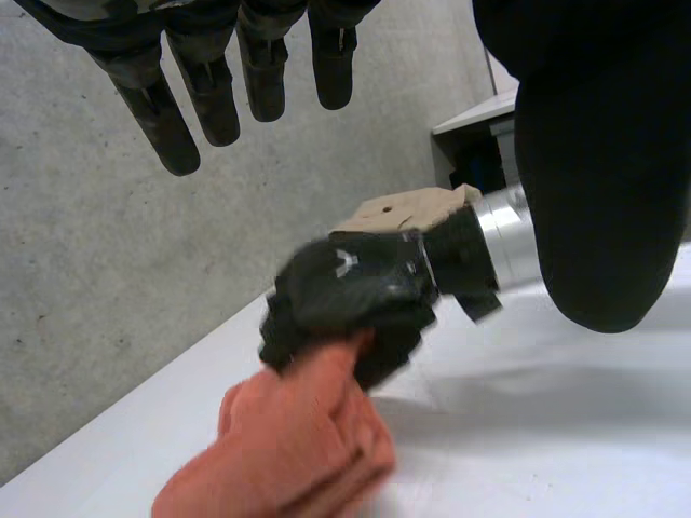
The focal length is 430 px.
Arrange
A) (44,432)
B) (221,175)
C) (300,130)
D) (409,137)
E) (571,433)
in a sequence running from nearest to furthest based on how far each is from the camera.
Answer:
(571,433) < (44,432) < (221,175) < (300,130) < (409,137)

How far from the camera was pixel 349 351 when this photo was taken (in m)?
0.27

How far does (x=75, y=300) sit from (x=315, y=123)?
73.1 cm

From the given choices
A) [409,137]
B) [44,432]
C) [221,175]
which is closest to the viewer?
[44,432]

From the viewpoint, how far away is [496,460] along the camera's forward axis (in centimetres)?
31.6

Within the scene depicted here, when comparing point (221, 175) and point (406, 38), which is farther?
point (406, 38)

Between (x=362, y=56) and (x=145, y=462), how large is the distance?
1261 millimetres

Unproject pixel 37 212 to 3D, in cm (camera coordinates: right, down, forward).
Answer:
(-43.7, -7.2, 59.3)

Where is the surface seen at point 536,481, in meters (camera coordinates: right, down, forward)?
(0.130, 0.151, 0.288)

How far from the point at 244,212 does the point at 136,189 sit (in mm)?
233

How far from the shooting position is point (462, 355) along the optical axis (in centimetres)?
45.1

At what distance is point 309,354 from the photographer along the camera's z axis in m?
0.27

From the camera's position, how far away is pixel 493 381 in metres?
0.40

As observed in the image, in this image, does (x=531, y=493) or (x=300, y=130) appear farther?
(x=300, y=130)

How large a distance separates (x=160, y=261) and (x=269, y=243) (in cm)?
26.5

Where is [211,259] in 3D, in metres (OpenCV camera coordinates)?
(-0.262, -0.006, 0.821)

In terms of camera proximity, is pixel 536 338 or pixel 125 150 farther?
pixel 125 150

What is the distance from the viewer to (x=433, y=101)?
1.75 m

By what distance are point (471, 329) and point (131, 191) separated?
583 millimetres

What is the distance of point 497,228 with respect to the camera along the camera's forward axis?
27.4 cm

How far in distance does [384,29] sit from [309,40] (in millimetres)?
463

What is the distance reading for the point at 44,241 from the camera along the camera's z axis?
1.959ft

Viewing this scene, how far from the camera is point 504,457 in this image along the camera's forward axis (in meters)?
0.32
